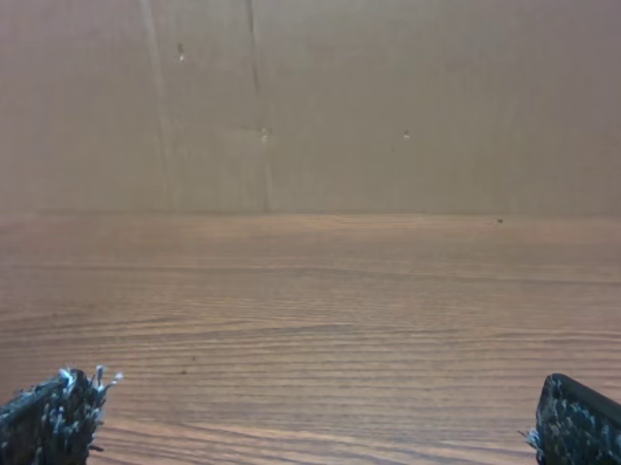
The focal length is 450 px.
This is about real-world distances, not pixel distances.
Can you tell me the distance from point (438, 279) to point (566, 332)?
0.424 ft

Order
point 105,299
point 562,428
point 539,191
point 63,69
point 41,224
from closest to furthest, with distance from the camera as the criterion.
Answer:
1. point 562,428
2. point 105,299
3. point 539,191
4. point 63,69
5. point 41,224

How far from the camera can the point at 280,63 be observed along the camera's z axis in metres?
0.570

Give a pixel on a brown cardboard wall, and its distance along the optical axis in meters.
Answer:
(327,99), 0.578 meters

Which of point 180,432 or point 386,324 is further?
point 386,324

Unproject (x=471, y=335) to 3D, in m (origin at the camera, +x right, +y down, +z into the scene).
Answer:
(0.140, 0.089, 0.383)

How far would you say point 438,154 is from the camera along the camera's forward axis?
0.583 m

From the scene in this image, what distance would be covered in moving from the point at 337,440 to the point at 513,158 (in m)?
0.436

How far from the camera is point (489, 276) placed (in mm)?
464

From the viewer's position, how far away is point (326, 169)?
2.021 ft

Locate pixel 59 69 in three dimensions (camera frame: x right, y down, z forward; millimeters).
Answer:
(-345, -225, 619)

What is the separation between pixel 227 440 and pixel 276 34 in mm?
464

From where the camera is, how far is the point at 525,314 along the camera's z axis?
15.85 inches

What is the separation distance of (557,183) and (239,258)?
0.420 meters

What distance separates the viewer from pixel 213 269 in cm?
51.6

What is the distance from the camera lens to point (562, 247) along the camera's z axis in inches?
19.95

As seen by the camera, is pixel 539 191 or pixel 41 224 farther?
pixel 41 224

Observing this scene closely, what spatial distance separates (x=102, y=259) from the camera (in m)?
0.556
